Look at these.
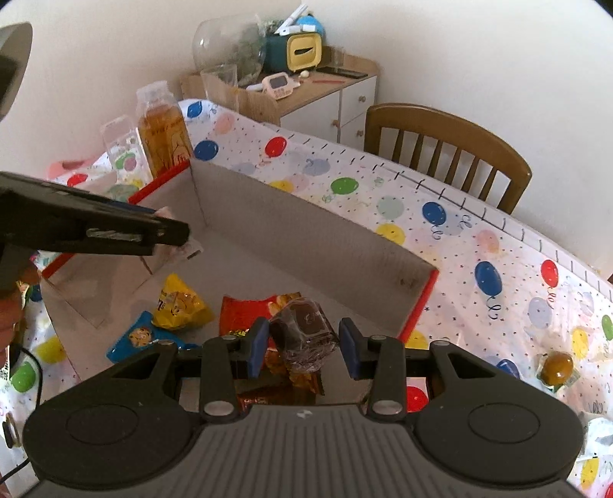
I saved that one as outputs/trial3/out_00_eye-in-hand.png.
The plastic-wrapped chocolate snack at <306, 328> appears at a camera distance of 0.13 m.
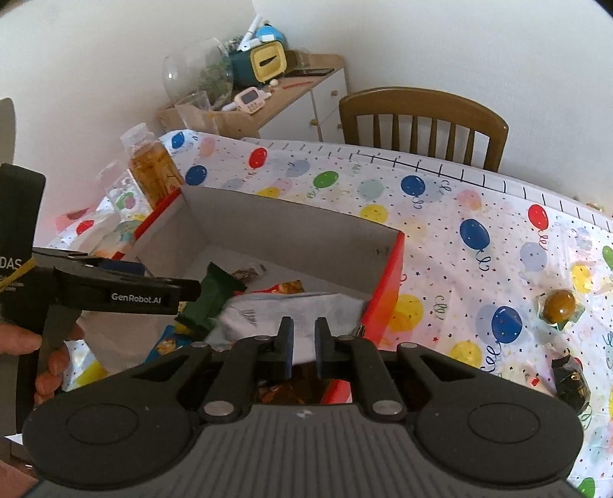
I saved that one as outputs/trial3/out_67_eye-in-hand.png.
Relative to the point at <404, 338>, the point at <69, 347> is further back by 0.06 m.
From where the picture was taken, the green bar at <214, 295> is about 0.31 m away.
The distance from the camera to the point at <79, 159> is 0.53 m.
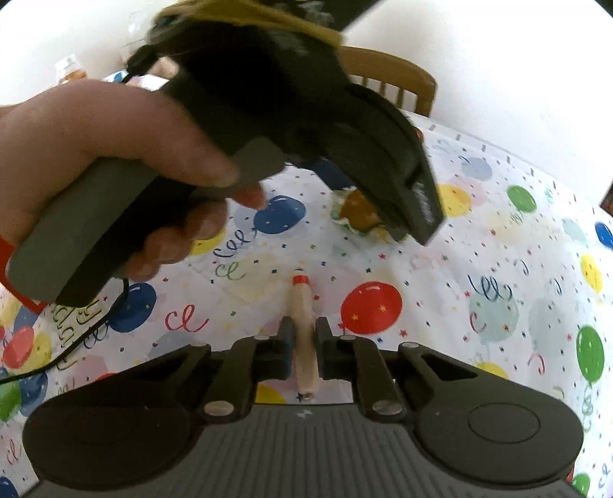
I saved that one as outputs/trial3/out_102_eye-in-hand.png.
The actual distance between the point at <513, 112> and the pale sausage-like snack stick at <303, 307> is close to 1.00 m.
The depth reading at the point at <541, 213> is 0.23 m.
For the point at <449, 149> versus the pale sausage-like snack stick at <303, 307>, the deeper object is the point at <449, 149>.
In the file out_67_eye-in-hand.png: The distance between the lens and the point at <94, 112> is 0.52 m.
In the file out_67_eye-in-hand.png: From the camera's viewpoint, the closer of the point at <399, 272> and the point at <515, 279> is the point at <399, 272>.
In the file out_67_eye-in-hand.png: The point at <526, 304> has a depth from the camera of 0.25 m.
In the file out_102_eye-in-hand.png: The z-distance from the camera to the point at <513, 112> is 0.67 m.
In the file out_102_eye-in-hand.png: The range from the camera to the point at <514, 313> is 0.16 m.
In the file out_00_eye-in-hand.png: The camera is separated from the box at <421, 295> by 0.18 m.
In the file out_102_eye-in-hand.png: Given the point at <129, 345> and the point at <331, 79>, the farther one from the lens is the point at <129, 345>.
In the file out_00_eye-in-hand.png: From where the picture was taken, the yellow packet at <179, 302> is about 0.25 m away.
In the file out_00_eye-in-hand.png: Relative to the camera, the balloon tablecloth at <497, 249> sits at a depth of 0.34 m.
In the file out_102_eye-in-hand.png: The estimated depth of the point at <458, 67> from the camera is 0.69 m.
